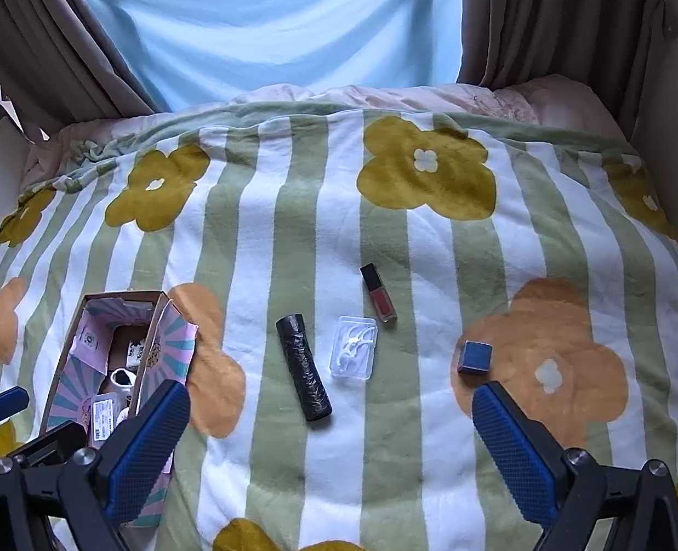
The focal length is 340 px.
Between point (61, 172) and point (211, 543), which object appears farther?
point (61, 172)

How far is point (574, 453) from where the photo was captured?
2.45 inches

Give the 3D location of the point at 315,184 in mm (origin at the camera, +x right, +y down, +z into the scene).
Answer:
(-40, -161, 576)

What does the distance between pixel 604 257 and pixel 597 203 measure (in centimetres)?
12.2

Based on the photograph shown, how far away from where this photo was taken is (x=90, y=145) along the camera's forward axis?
79.6 centimetres

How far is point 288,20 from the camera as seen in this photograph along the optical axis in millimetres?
779

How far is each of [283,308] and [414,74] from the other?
0.872 metres

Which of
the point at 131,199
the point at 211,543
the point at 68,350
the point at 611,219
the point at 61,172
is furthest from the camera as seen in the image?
the point at 61,172

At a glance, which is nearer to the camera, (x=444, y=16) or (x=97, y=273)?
(x=97, y=273)

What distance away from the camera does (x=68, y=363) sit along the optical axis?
0.366 metres

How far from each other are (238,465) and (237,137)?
24.87 inches

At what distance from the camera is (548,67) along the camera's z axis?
0.648m

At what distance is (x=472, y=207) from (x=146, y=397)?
555 millimetres

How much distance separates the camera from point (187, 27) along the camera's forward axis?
0.759 metres

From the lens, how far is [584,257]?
401 millimetres

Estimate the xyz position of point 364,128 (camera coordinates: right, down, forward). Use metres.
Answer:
(0.053, -0.298, 0.631)

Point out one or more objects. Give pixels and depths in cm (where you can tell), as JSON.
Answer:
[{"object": "red lip gloss tube", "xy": [378, 293], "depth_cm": 46.5}, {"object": "black roll", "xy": [303, 368], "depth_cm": 42.5}, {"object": "striped flower blanket", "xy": [306, 222], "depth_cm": 53.0}, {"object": "small blue cube", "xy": [476, 357], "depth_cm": 39.5}, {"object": "clear plastic case", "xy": [353, 348]}]

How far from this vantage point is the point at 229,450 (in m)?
0.386
